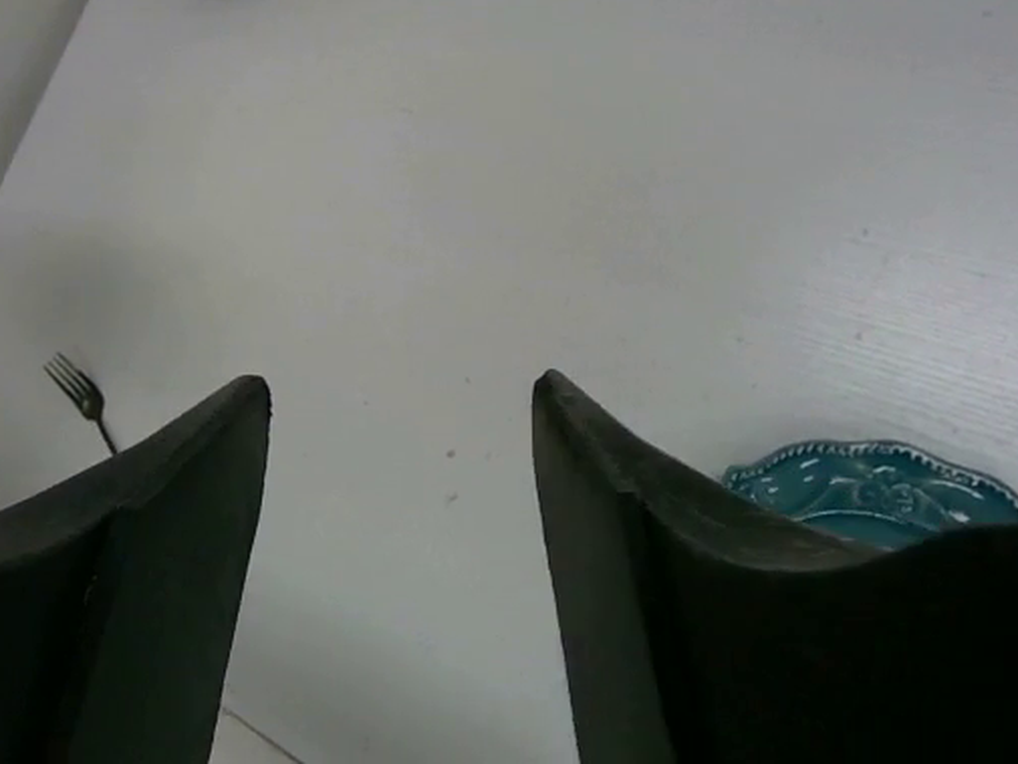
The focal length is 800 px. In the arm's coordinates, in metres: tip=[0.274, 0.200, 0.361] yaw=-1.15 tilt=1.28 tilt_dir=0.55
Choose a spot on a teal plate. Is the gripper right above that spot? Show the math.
Teal plate: at (881, 492)
Spot straight below the gripper: (661, 530)
Offset right in the picture ≈ 0.111 m
Offset up in the picture ≈ 0.011 m
Picture right, in the arm's axes = (cos(yaw), sin(yaw)) = (cos(-1.15), sin(-1.15)) = (0.408, -0.913)
Picture up, in the arm's axes = (-sin(yaw), cos(yaw)) = (0.913, 0.408)
Move = offset right × picture right + offset up × picture up = 0.111 × (0.408, -0.913) + 0.011 × (0.913, 0.408) = (0.055, -0.097) m
New position = tip + move = (0.274, 0.200) + (0.055, -0.097) = (0.329, 0.103) m
Length of the move = √(0.055² + (-0.097)²) = 0.112 m
Lined up (within 0.02 m)? 0.112 ≥ 0.02, so no
